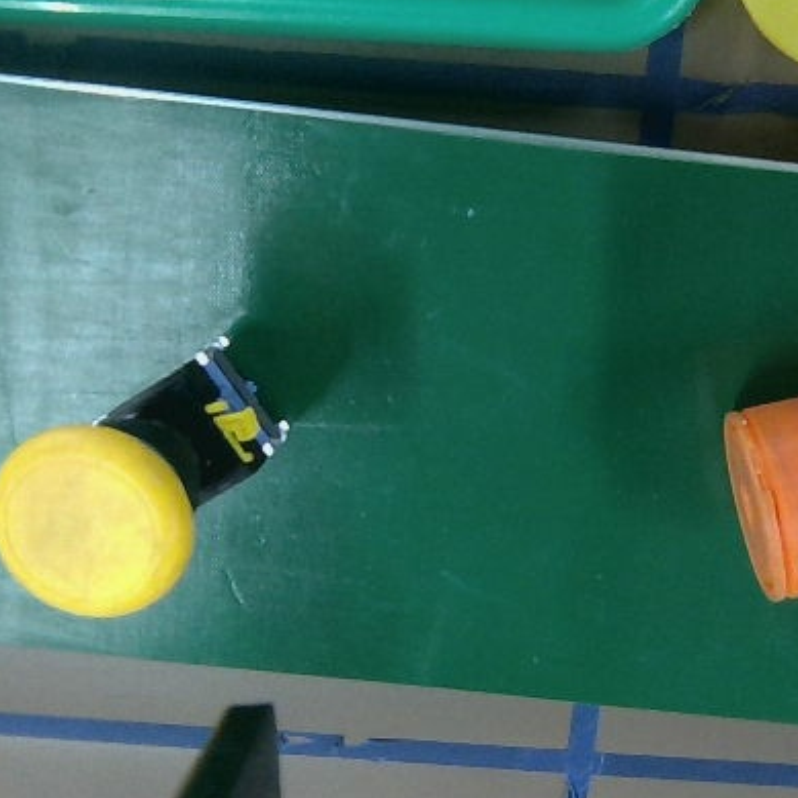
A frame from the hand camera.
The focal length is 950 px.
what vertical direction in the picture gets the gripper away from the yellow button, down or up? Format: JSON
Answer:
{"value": "down"}
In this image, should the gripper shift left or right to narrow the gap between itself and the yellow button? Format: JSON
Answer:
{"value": "left"}
